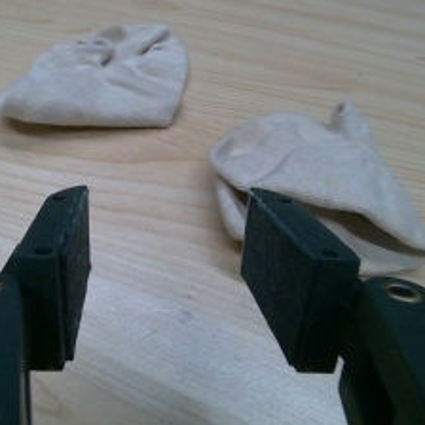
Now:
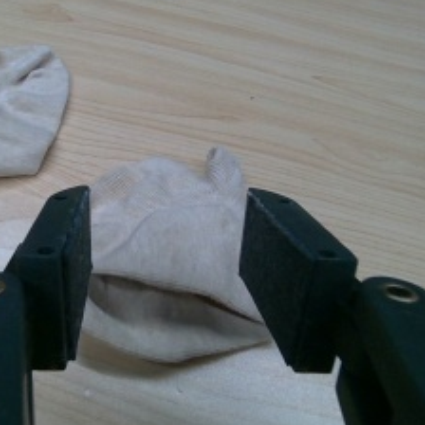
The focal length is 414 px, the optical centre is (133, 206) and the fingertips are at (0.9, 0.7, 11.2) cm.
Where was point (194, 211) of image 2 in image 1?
[332, 151]
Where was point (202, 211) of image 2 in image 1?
[339, 151]
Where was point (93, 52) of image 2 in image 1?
[203, 34]
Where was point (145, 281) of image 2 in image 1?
[302, 198]
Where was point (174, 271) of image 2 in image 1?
[330, 190]
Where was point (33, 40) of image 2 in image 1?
[146, 24]
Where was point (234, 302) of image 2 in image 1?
[387, 221]
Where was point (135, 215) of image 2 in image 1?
[275, 153]
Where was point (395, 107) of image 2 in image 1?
out of view
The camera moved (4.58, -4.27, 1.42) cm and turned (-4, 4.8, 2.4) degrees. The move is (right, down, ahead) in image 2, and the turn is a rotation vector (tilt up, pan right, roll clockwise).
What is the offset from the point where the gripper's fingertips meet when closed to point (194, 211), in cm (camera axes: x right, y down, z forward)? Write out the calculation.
In image 1: (332, 151)
Lens distortion: small
Without the rotation = (332, 151) rotated by (4, -4.8, -2.4) degrees = (290, 116)
Disparity in x = 290 - 194 = 96 px
Pixels from centre = 290 - 133 = 157 px
Depth = (focal length * move right - pixels from centre * move ahead) / disparity = (414 * 4.58 - 157 * 1.42) / 96 = (1896.12 - 222.94) / 96 = 1673.18 / 96 = 17.4 cm
Right of the camera = (x - centre x) * depth / focal length = (194 - 133) * 17.4 / 414 = 2.6 cm
Down from the camera = (y - centre y) * depth / focal length = (211 - 206) * 17.4 / 414 = 0.2 cm
From the fingertips = (right, down, depth) - fingertips = (2.6, 0.2, 17.4) - (0.9, 0.7, 11.2) = (1.7, -0.5, 6.2) cm
Between the fingers? no
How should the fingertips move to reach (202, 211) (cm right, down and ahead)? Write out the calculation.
In image 1: (339, 151)
Lens distortion: small
Without the rotation = (339, 151) rotated by (4, -4.8, -2.4) degrees = (297, 116)
Disparity in x = 297 - 202 = 95 px
Pixels from centre = 297 - 133 = 164 px
Depth = (focal length * move right - pixels from centre * move ahead) / disparity = (414 * 4.58 - 164 * 1.42) / 95 = (1896.12 - 232.88) / 95 = 1663.24 / 95 = 17.5 cm
Right of the camera = (x - centre x) * depth / focal length = (202 - 133) * 17.5 / 414 = 2.9 cm
Down from the camera = (y - centre y) * depth / focal length = (211 - 206) * 17.5 / 414 = 0.2 cm
From the fingertips = (right, down, depth) - fingertips = (2.9, 0.2, 17.5) - (0.9, 0.7, 11.2) = (2.0, -0.5, 6.3) cm
Between the fingers? no
